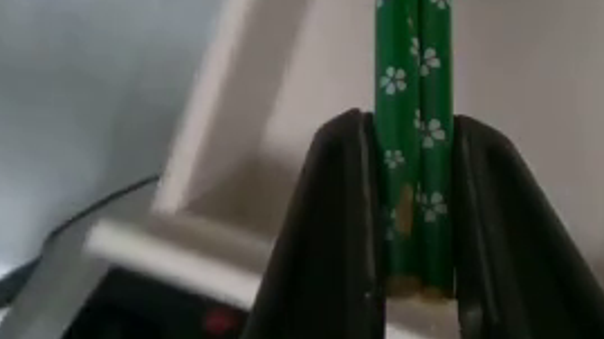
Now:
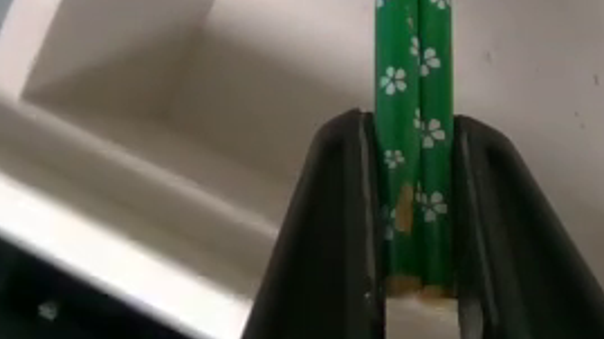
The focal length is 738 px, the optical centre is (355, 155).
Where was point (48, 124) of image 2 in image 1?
[203, 229]
